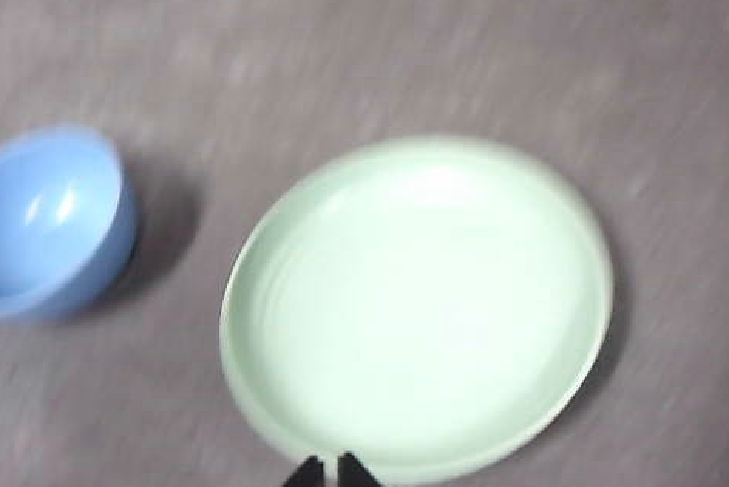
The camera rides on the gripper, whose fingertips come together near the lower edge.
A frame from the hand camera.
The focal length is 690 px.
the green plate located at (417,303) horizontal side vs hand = right
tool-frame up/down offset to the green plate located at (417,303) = down 6.2 cm
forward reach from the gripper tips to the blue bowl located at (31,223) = 37.1 cm
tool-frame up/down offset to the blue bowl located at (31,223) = down 4.8 cm
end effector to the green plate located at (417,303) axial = 25.0 cm
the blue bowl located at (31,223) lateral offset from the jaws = left 20.6 cm
